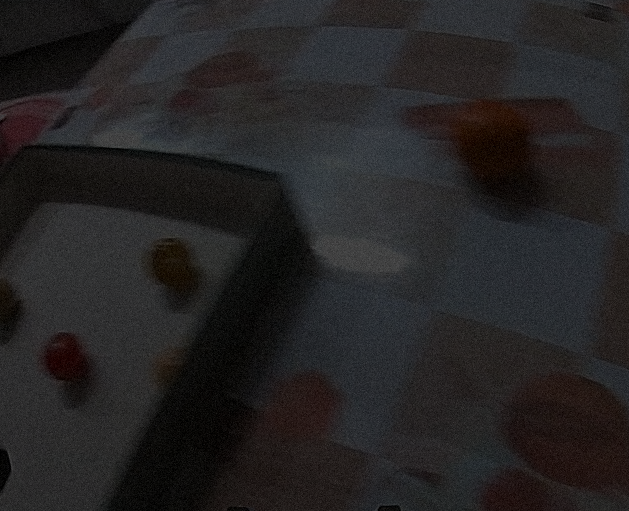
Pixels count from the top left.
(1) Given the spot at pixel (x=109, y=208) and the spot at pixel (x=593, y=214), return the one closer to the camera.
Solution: spot at pixel (x=593, y=214)
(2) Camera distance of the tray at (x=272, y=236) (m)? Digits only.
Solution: 0.223
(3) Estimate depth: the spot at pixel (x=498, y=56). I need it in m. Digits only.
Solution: 0.288
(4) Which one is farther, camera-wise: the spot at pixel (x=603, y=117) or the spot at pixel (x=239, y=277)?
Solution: spot at pixel (x=603, y=117)
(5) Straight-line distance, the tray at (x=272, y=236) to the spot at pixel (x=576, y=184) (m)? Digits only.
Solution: 0.142
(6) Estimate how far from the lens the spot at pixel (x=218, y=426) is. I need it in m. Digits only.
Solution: 0.205
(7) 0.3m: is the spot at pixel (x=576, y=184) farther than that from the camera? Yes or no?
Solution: No
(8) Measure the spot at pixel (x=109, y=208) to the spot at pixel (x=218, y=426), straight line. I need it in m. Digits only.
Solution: 0.157
